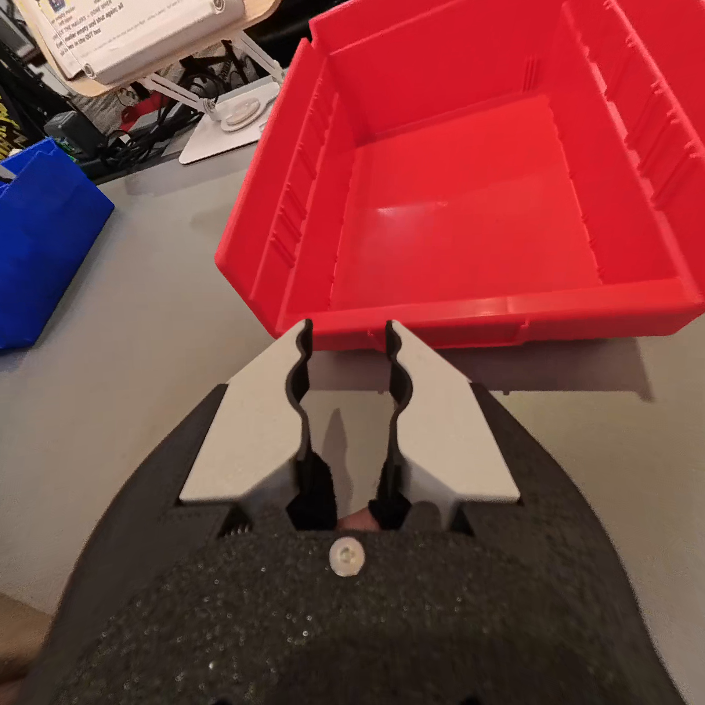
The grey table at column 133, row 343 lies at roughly thirty-two centimetres from the camera.
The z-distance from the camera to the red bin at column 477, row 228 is twenty-three centimetres.
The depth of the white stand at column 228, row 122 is forty-six centimetres.
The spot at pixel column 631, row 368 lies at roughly sixteen centimetres from the camera.
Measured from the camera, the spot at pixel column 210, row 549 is five centimetres away.
